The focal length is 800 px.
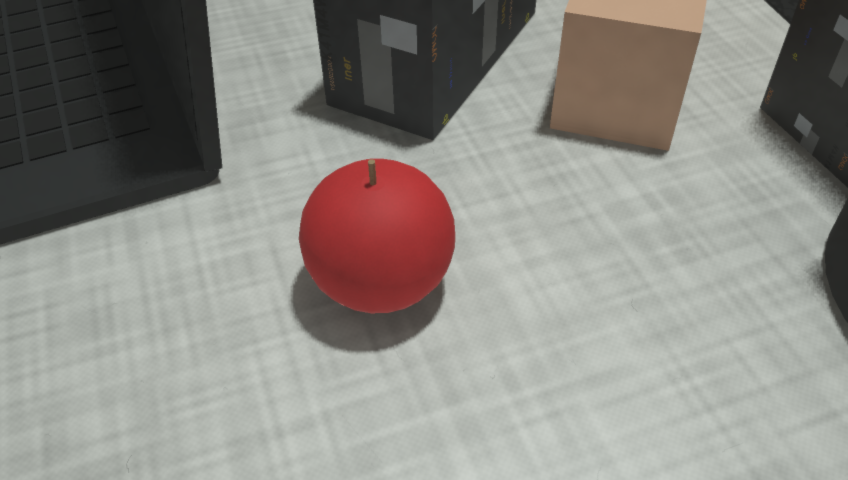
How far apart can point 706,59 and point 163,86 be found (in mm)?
284

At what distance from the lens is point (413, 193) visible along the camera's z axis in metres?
0.287

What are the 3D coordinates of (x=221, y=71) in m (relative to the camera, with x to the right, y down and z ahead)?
(-0.108, -0.090, 0.429)

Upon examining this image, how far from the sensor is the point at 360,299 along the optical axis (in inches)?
11.41

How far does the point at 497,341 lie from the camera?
1.006 feet

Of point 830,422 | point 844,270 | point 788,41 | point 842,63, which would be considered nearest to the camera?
point 830,422

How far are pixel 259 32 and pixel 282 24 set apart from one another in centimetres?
1.4

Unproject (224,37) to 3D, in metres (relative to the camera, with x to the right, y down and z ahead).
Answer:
(-0.112, -0.114, 0.451)

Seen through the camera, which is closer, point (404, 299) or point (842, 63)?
point (404, 299)

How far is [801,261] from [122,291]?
0.916 feet

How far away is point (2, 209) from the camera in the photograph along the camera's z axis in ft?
1.124

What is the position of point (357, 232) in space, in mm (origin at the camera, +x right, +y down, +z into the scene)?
(-23, -3, 279)

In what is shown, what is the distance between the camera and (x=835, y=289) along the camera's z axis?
1.023 ft

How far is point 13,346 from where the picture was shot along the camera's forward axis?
0.309 meters

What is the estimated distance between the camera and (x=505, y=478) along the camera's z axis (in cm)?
26.9

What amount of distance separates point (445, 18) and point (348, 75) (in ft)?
0.197

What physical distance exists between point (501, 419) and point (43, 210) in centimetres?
21.3

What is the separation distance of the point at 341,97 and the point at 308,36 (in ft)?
0.239

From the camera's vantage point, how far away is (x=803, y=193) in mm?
359

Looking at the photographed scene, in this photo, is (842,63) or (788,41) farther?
(788,41)

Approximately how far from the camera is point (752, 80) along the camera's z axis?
0.416 meters

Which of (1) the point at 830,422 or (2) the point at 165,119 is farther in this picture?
(2) the point at 165,119

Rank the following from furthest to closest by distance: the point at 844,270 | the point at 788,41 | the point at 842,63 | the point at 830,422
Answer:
the point at 788,41 → the point at 842,63 → the point at 844,270 → the point at 830,422
